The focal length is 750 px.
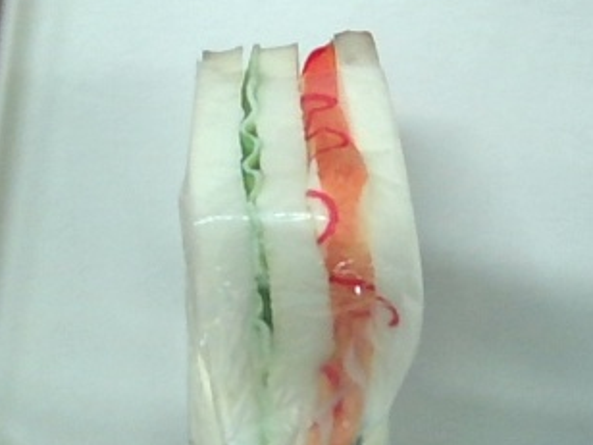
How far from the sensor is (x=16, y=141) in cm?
31.1

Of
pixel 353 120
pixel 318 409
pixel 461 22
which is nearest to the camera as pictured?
pixel 318 409

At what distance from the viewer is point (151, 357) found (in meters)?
0.319

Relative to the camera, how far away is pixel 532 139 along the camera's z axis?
0.955ft

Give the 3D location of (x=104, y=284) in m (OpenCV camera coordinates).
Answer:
(-0.079, 0.026, 0.316)

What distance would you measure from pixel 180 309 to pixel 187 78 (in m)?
0.094

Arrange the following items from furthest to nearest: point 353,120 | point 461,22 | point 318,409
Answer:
1. point 461,22
2. point 353,120
3. point 318,409

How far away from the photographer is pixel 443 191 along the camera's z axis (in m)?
0.298

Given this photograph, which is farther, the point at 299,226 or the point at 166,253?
the point at 166,253

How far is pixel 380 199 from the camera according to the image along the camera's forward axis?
0.470ft

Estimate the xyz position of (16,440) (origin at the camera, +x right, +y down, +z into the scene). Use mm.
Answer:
(-119, 93, 329)

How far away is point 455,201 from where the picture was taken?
0.977 ft

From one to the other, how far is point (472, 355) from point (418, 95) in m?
0.109

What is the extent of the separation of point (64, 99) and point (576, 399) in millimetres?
244

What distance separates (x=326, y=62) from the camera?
16.4 centimetres

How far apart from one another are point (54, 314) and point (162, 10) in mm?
133

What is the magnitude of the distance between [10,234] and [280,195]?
0.207 meters

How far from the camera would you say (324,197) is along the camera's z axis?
0.470ft

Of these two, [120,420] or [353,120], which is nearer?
[353,120]

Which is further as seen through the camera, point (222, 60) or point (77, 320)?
point (77, 320)

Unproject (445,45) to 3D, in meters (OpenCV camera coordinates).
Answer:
(0.059, -0.069, 0.289)

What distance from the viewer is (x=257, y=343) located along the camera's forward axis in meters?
0.135
